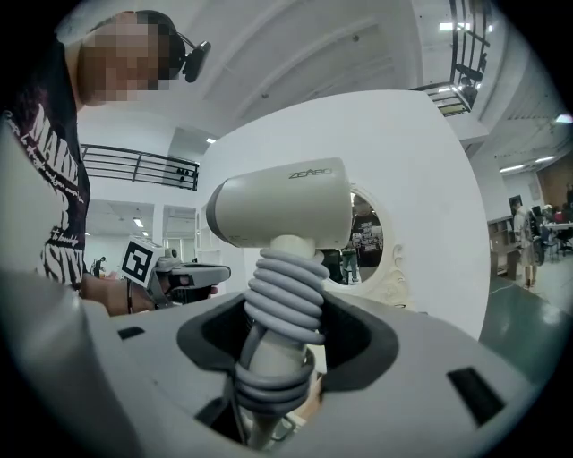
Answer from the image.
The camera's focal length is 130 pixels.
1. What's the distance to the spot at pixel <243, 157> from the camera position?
1.459 metres
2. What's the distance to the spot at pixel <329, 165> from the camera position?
0.094 metres
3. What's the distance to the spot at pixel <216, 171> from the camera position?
2.030 metres
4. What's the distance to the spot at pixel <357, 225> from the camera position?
0.698 metres
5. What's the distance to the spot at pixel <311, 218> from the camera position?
0.094 metres
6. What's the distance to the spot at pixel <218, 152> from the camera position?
2.131 metres
